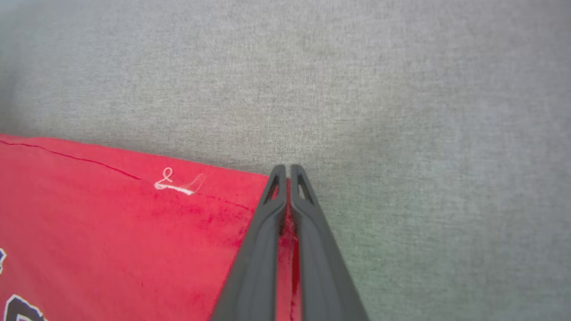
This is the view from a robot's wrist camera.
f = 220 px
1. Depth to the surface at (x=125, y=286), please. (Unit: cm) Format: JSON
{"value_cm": 12.7}
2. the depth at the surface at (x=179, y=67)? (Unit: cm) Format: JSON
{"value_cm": 16.3}
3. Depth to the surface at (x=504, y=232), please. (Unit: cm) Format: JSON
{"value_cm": 10.6}
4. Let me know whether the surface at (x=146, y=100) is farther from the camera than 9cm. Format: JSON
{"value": true}
